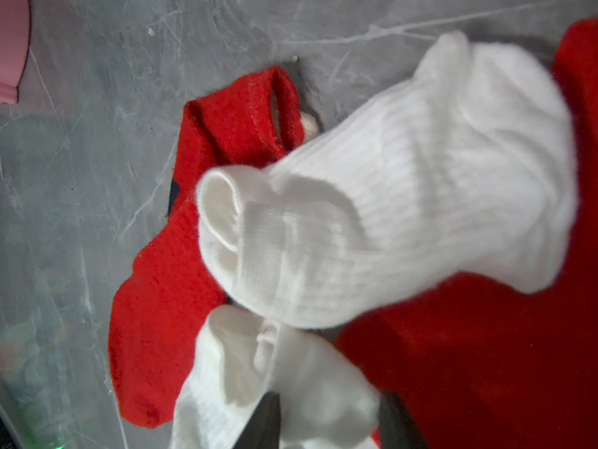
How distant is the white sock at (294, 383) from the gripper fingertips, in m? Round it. 0.01
